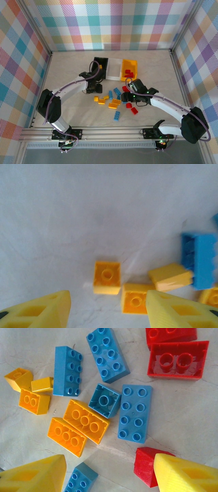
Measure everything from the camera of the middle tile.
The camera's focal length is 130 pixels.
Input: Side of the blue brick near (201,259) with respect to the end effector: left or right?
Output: Right.
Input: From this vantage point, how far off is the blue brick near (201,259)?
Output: About 145 millimetres.
